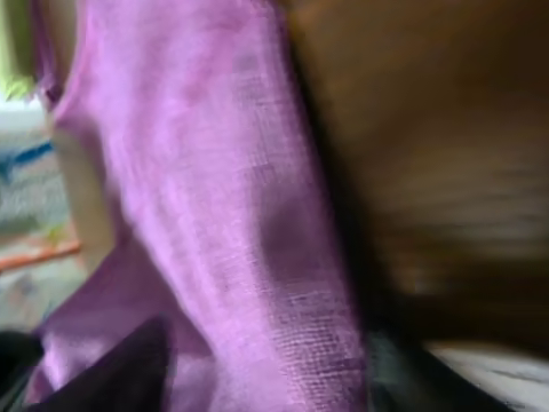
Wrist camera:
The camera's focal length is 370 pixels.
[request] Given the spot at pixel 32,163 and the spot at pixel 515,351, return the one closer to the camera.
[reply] The spot at pixel 515,351.
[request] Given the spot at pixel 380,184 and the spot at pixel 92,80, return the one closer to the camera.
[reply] The spot at pixel 380,184.
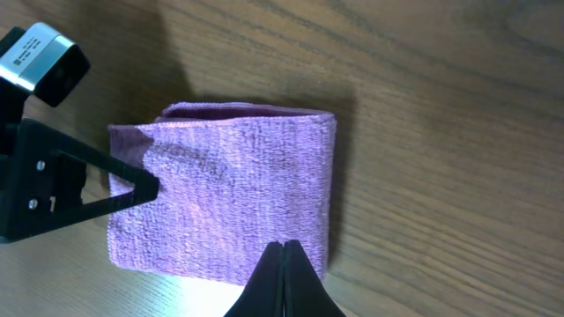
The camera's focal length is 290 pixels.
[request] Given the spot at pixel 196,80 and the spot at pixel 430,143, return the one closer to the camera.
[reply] The spot at pixel 430,143.
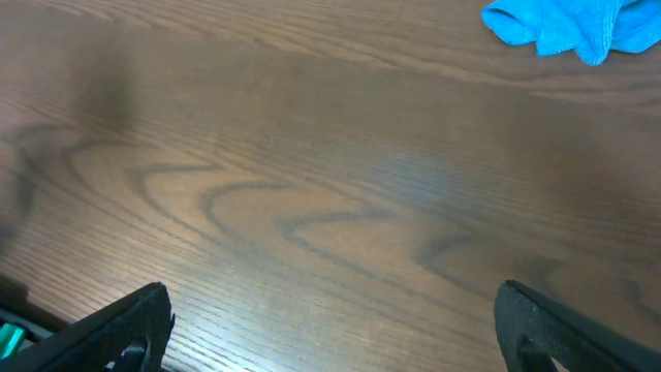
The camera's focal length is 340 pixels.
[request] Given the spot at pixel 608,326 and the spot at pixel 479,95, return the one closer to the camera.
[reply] The spot at pixel 608,326.
